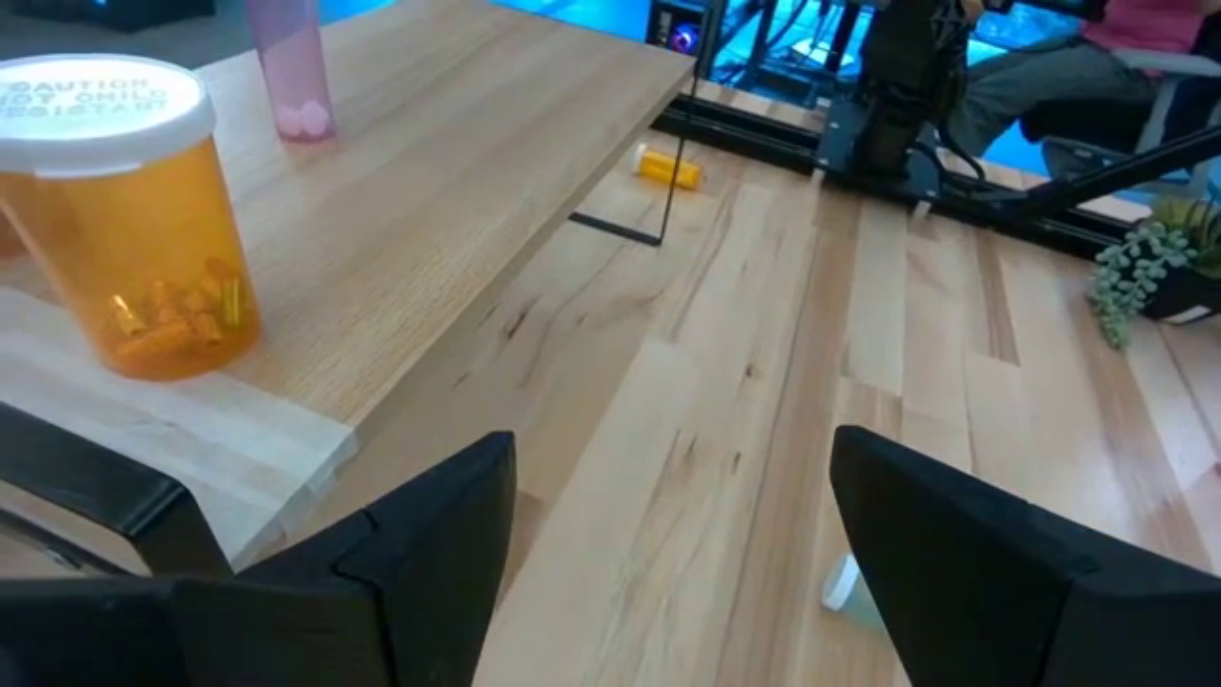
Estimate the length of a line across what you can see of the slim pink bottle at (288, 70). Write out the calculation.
Actual size ≈ 2.3 cm
Edges: (263, 74), (325, 65)
Size in the image = √((325 - 263)² + (74 - 65)²) = 63 px
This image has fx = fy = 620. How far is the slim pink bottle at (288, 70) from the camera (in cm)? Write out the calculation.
Distance from the camera = focal length × actual size / size in the image = 620 × 2.3 / 63 = 22.6 cm
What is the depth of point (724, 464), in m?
0.354
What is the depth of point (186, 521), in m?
0.106
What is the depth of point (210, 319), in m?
0.157
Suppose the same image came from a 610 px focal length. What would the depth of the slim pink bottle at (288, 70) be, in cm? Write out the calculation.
Distance from the camera = focal length × actual size / size in the image = 610 × 2.3 / 63 = 22.3 cm
